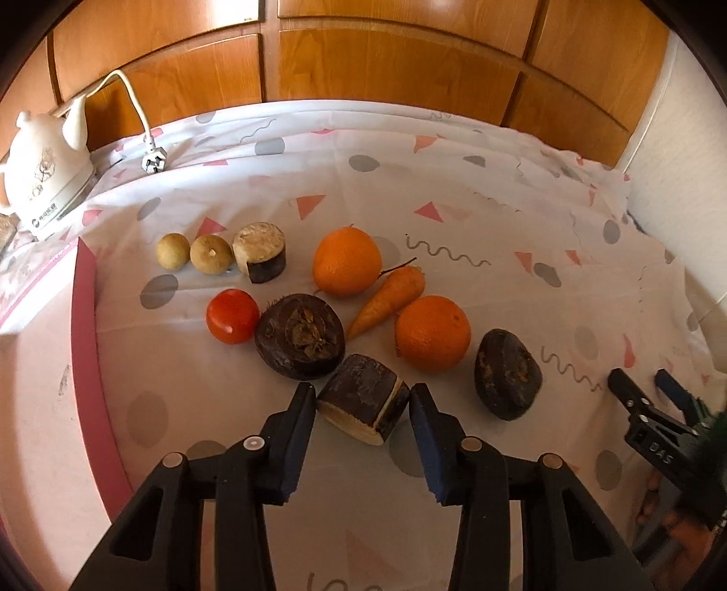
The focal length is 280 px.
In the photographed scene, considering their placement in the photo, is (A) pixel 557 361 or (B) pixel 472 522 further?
(A) pixel 557 361

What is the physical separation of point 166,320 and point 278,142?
0.198m

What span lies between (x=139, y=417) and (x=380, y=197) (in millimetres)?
236

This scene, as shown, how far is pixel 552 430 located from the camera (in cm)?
13.0

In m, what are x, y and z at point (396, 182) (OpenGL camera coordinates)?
(0.033, 0.123, -0.236)

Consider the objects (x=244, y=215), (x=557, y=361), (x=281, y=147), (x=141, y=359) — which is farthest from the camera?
(x=281, y=147)

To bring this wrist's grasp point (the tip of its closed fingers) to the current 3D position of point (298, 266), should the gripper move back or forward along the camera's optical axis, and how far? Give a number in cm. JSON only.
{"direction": "forward", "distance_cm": 4.4}

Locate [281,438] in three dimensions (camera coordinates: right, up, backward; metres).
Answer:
(-0.024, -0.037, -0.078)

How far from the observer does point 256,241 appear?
153mm

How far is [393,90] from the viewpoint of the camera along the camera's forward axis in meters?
0.300

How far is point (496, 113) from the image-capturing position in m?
0.329

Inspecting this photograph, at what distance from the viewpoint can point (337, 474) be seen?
0.112 m

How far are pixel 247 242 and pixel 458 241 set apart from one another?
0.155 meters

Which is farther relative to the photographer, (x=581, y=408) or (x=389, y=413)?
(x=581, y=408)

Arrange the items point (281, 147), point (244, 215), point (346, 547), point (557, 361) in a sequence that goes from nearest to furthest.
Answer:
1. point (346, 547)
2. point (557, 361)
3. point (244, 215)
4. point (281, 147)

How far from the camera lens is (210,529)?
0.088m

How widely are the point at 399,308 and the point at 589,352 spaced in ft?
0.526

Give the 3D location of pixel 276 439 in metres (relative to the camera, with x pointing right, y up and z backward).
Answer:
(-0.026, -0.038, -0.077)

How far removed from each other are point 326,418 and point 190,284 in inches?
4.73

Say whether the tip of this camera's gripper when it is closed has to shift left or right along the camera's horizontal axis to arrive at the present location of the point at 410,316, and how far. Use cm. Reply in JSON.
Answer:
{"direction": "right", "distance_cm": 2.4}

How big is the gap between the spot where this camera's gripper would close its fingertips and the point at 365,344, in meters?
0.028

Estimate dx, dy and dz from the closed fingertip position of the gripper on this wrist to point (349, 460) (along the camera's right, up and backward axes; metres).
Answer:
(-0.005, -0.031, 0.015)

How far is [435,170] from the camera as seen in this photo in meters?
0.257

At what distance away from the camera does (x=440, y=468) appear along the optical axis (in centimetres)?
6.8

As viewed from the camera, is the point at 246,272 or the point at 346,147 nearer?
the point at 246,272

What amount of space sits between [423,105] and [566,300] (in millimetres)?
340

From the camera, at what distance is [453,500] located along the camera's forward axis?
0.061 meters
